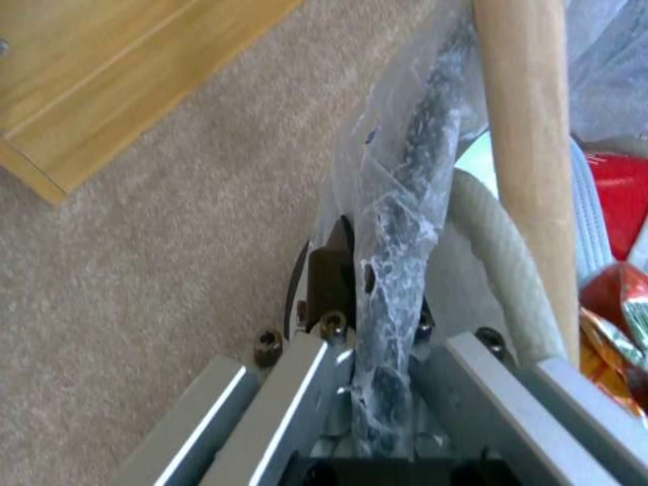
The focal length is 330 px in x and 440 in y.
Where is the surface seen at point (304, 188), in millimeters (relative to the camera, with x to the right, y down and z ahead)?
(-21, -52, 403)

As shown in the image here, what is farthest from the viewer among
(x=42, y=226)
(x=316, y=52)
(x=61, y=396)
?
(x=316, y=52)

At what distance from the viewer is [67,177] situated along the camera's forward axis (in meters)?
0.35

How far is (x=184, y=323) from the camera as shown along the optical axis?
1.137 ft

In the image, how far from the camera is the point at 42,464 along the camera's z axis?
0.991 feet

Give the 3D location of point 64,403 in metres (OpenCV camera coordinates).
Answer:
(-0.248, 0.115, 0.315)

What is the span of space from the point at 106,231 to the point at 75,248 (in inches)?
1.27

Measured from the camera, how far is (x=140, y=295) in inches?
13.68

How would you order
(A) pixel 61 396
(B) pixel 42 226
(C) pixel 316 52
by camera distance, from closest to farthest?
(A) pixel 61 396
(B) pixel 42 226
(C) pixel 316 52

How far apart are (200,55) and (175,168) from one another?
4.18 inches

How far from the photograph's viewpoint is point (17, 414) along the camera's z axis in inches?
12.16

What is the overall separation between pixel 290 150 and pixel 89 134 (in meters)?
0.22

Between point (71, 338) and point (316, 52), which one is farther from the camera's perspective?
point (316, 52)

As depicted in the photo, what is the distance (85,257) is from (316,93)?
30.7 centimetres

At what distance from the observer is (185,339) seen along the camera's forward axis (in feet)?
1.12

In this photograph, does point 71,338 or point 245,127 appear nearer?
point 71,338

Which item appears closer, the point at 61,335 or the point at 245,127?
the point at 61,335

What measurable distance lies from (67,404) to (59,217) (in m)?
0.15

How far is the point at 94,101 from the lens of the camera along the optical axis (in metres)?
0.33

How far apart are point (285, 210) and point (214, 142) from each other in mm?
107

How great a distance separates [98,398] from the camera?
0.32 meters

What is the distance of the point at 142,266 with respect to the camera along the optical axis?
0.35m

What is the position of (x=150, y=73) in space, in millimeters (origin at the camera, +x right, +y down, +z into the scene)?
(-188, -141, 358)
